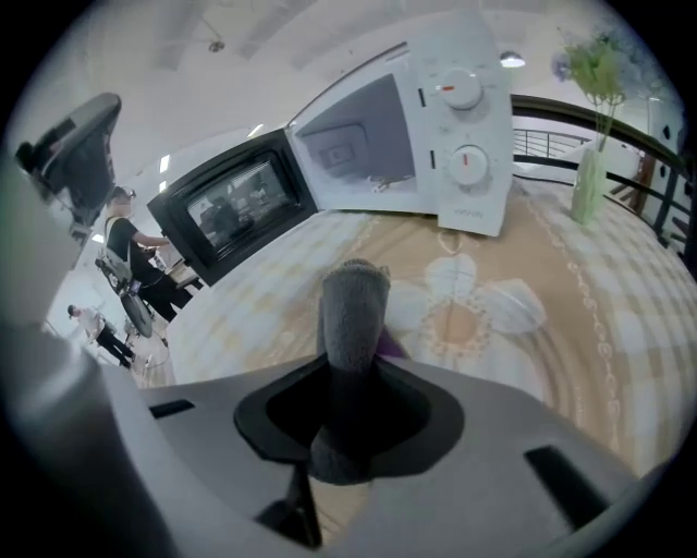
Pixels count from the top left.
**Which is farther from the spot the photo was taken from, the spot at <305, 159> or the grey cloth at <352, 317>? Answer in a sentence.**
I think the spot at <305, 159>.

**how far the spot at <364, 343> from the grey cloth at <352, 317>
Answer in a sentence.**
It comes to 0.015 m.

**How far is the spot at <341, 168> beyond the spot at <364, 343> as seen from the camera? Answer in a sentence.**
The spot at <341, 168> sits 0.370 m further back.

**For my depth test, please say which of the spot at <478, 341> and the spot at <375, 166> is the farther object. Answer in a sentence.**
The spot at <375, 166> is the farther one.

